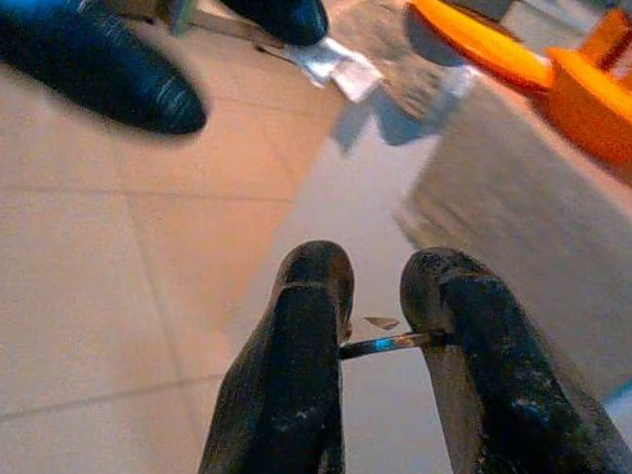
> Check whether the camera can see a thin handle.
Yes.
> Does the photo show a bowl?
No.
